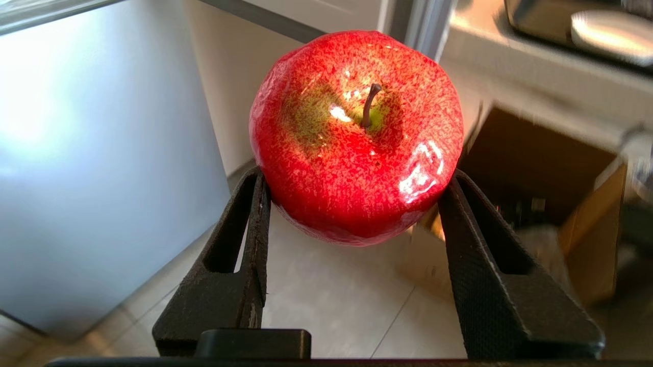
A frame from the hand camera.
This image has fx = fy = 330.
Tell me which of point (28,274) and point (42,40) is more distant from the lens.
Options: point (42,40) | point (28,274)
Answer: point (28,274)
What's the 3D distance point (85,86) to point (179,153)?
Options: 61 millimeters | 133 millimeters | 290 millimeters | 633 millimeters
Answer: 290 millimeters
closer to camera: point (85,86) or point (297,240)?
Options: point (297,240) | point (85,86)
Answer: point (85,86)
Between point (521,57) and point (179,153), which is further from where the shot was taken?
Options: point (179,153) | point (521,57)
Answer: point (179,153)
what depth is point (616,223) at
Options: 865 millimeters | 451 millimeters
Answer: 865 millimeters
